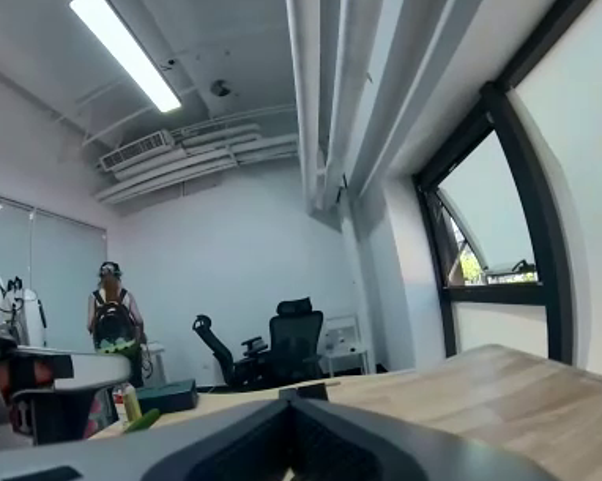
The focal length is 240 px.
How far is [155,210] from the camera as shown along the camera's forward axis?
287.9 cm

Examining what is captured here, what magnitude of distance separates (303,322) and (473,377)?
1.492 meters

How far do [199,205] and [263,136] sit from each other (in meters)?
1.138

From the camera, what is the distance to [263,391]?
71.7 centimetres

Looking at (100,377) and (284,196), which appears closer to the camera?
(100,377)

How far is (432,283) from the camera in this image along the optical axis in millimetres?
1505

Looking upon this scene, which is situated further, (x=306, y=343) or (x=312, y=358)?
(x=306, y=343)

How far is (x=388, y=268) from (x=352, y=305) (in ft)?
2.724

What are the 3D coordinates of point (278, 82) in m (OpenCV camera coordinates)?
(-0.217, -1.654, 2.336)

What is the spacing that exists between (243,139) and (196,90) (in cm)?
74.7

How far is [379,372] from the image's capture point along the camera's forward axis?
2204mm

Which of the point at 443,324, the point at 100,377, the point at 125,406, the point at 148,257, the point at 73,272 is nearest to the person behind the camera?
the point at 100,377

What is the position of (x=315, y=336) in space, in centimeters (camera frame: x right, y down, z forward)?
(12.4, 75.2, 176.8)

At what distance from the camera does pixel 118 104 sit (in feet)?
6.740

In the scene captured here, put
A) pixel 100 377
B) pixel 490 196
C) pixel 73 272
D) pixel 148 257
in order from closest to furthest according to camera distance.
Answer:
pixel 100 377 → pixel 490 196 → pixel 73 272 → pixel 148 257

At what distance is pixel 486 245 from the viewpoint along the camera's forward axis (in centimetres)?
135.0

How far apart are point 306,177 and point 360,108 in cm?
78.6

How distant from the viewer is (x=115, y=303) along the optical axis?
136.7cm

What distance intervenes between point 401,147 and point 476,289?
0.886 m

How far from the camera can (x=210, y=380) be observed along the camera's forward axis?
92.55 inches

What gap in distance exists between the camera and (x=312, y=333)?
5.890 ft

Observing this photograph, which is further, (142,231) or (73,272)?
(142,231)

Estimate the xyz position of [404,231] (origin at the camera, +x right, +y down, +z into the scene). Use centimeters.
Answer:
(70.8, -7.9, 159.6)
